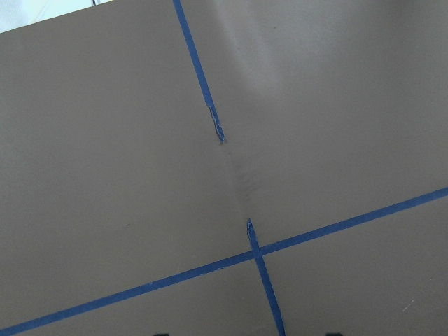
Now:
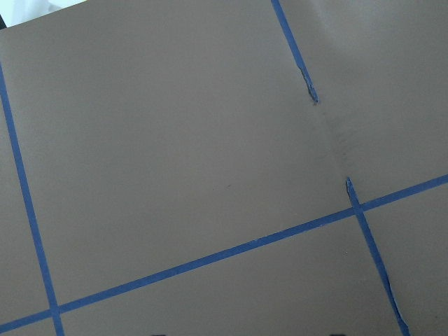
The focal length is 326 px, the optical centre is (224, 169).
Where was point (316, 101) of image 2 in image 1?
[222, 141]
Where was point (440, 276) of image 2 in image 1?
[338, 327]
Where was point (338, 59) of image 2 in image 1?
[247, 99]
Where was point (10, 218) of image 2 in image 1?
out of view
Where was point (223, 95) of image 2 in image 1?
[130, 131]
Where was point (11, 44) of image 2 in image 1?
out of view
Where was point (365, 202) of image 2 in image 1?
[264, 245]
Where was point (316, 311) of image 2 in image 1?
out of view
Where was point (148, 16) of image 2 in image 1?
[63, 49]
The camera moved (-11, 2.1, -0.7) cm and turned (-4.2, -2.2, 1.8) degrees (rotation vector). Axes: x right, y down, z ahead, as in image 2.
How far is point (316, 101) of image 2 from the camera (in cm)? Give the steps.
In image 1: (222, 141)
Lens distortion: small
With the camera's turn undone = (222, 141) rotated by (4.2, 2.2, -1.8) degrees = (233, 117)
Parallax in x = 233 - 316 = -83 px
Pixels from centre = 233 - 224 = 9 px
Depth = (focal length * move right - pixels from centre * move ahead) / parallax = (326 * (-11) - 9 * (-0.7)) / (-83) = (-3586 - (-6.3)) / (-83) = -3579.7 / (-83) = 43.1 cm
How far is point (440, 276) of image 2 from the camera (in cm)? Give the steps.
In image 1: (338, 327)
Lens distortion: small
With the camera's turn undone = (338, 327) rotated by (4.2, 2.2, -1.8) degrees = (353, 297)
Parallax in x = 353 - 440 = -87 px
Pixels from centre = 353 - 224 = 129 px
Depth = (focal length * move right - pixels from centre * move ahead) / parallax = (326 * (-11) - 129 * (-0.7)) / (-87) = (-3586 - (-90.3)) / (-87) = -3495.7 / (-87) = 40.2 cm
